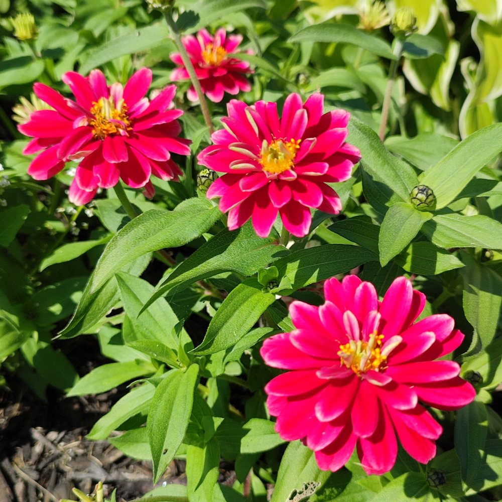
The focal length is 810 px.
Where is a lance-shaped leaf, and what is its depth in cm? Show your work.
Pixel: (154, 235)
Edges: (92, 276), (212, 205)
Apparent size = √((212 − 92)² + (276 − 205)²) = 139 px
Real size ≈ 4.6 cm
Distance from the camera = focal length × real size / apparent size = 810 × 4.6 / 139 = 26.8 cm
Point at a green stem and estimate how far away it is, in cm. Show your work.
Pixel: (189, 68)
Edges: (165, 10), (214, 131)
Apparent size = √((214 − 165)² + (131 − 10)²) = 131 px
Real size ≈ 5.3 cm
Distance from the camera = focal length × real size / apparent size = 810 × 5.3 / 131 = 32.8 cm
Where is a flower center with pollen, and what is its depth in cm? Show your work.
Pixel: (364, 355)
Edges: (340, 357), (385, 354)
Apparent size = √((385 − 340)² + (357 − 354)²) = 45 px
Real size ≈ 1.3 cm
Distance from the camera = focal length × real size / apparent size = 810 × 1.3 / 45 = 23.4 cm
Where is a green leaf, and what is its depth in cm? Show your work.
Pixel: (224, 258)
Edges: (146, 303), (276, 238)
Apparent size = √((276 − 146)² + (303 − 238)²) = 145 px
Real size ≈ 4.9 cm
Distance from the camera = focal length × real size / apparent size = 810 × 4.9 / 145 = 27.4 cm
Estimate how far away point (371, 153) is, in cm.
29.3
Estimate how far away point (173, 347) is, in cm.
29.5
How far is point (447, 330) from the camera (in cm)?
24.0
